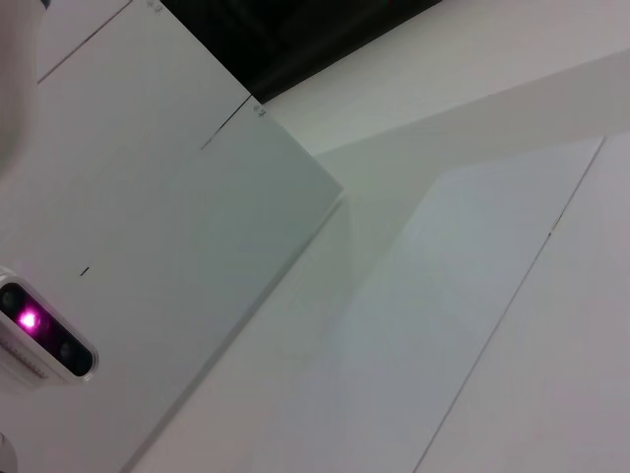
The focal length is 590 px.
The z-distance from the camera to the spot at pixel (x=537, y=254) is 0.84 meters.
The spot at pixel (x=290, y=425) and the spot at pixel (x=537, y=254) sit about 0.47 meters from each other.
The segment joining the spot at pixel (x=605, y=29) and the spot at pixel (x=385, y=77) has a length of 0.96 meters.
The estimated depth of the spot at pixel (x=290, y=425) from the camera is 0.98 meters.
The estimated distance from the spot at pixel (x=489, y=54) to the spot at pixel (x=85, y=434) is 1.31 meters.
In this image, the spot at pixel (x=385, y=77) is behind the spot at pixel (x=489, y=54) by roughly 0.53 meters.
From where the picture was taken, the spot at pixel (x=85, y=434) is about 1.28 meters away.
The nearer to the camera, of the spot at pixel (x=605, y=29) and the spot at pixel (x=411, y=150), is the spot at pixel (x=605, y=29).
